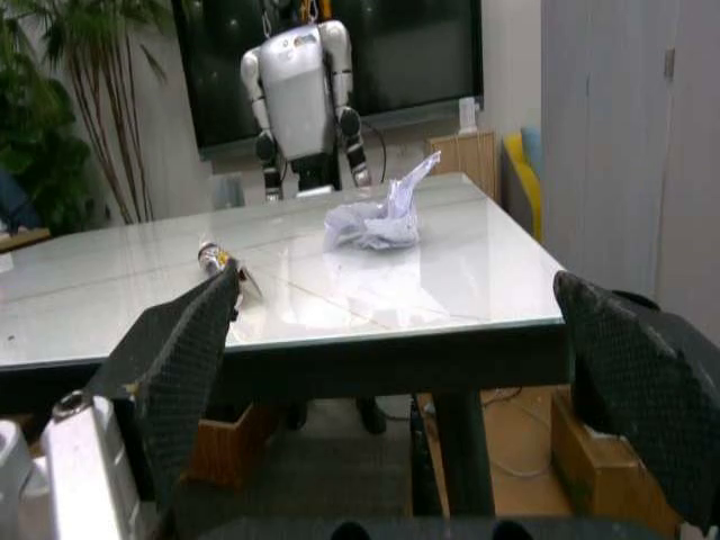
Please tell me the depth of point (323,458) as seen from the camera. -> 1191 millimeters
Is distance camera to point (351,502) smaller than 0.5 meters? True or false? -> false
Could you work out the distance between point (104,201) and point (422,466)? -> 2877 millimeters
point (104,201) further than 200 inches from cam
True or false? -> false
